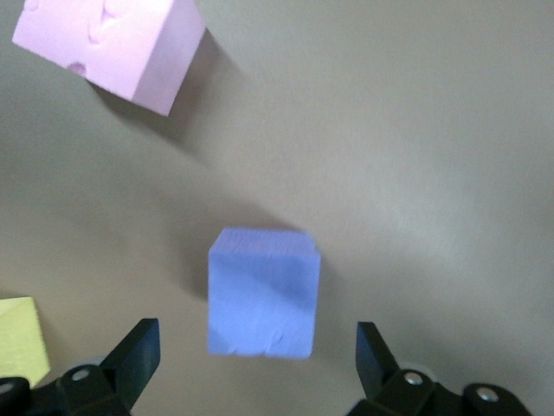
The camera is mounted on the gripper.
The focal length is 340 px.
to reach the yellow block near column 23, row 357 the gripper should move how much each direction in its frame
[cm] Format: JSON Count left and down and forward as positive.
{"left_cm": 16.3, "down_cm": 4.2, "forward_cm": 5.8}
to reach the pink block near column 133, row 47 the gripper should move how much each direction in its frame
[cm] Format: JSON Count left and down and forward as positive.
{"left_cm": 5.8, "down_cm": -13.9, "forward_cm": 0.3}
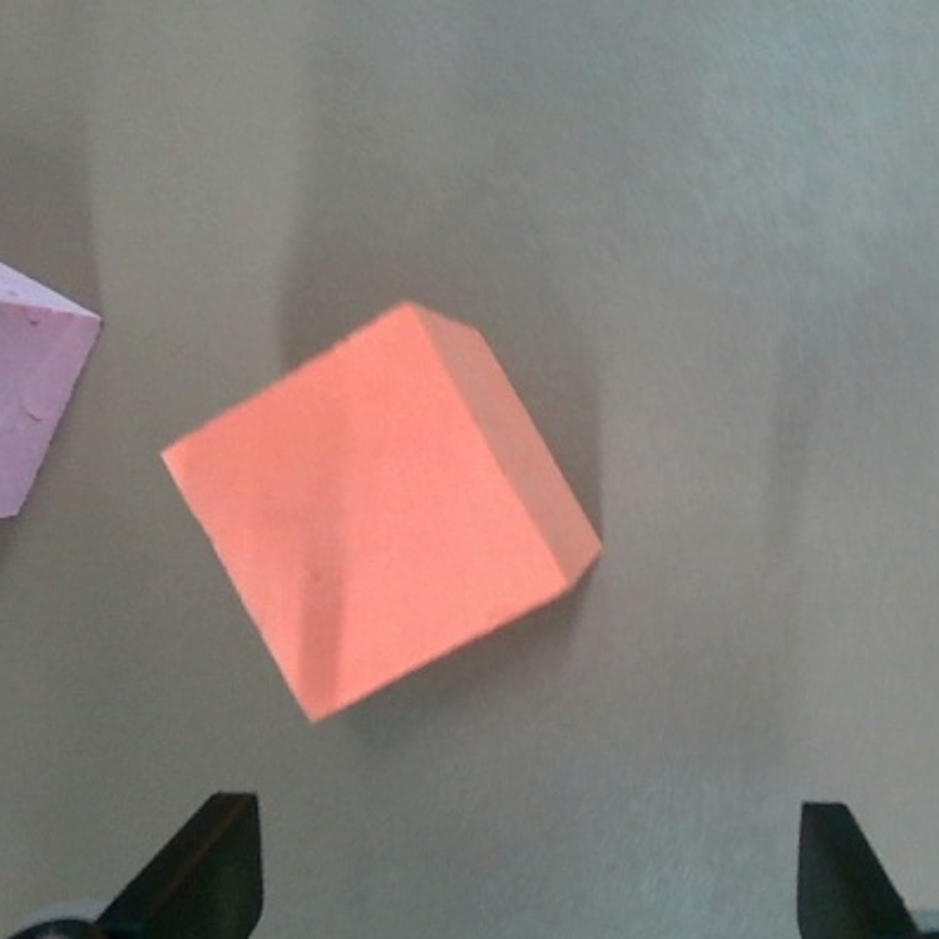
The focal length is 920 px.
to reach the orange block near column 384, row 504 the gripper should move how much each direction in its frame
[cm] Format: JSON Use signs: + is left and down and forward.
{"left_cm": 3.0, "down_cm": -6.0, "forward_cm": 1.9}
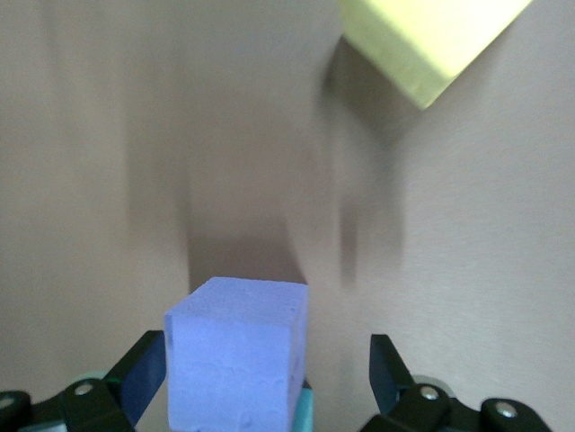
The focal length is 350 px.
to reach the purple block near column 236, row 332 the gripper should move how much each direction in its frame
[cm] Format: JSON Positive means left and down and forward.
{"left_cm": 1.2, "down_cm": -1.6, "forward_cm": -1.7}
